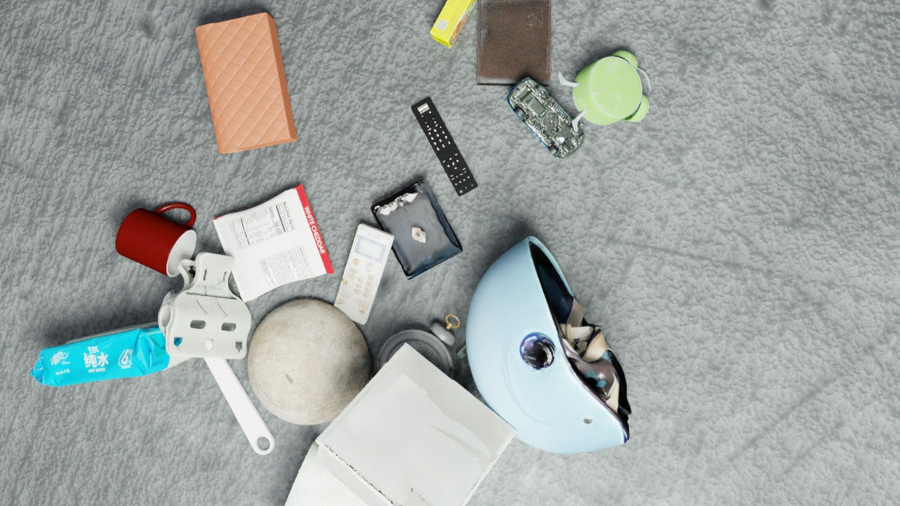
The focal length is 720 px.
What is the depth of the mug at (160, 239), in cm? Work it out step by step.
Edges: (115, 240), (196, 240)
Real size ≈ 11.5 cm
Apparent size = 196 - 115 = 81 px
Depth = focal length * real size / apparent size = 720 * 11.5 / 81 = 102.2 cm
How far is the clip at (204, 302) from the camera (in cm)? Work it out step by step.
Edges: (205, 252), (206, 359)
Real size ≈ 14.6 cm
Apparent size = sqrt((206 - 205)^2 + (359 - 252)^2) = 107 px
Depth = focal length * real size / apparent size = 720 * 14.6 / 107 = 98.2 cm
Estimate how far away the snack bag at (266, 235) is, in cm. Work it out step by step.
Edges: (232, 275), (323, 240)
Real size ≈ 13.7 cm
Apparent size = sqrt((323 - 232)^2 + (275 - 240)^2) = 97 px
Depth = focal length * real size / apparent size = 720 * 13.7 / 97 = 101.7 cm
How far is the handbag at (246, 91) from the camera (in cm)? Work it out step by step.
Edges: (233, 18), (258, 148)
Real size ≈ 18.3 cm
Apparent size = sqrt((258 - 233)^2 + (148 - 18)^2) = 132 px
Depth = focal length * real size / apparent size = 720 * 18.3 / 132 = 99.8 cm
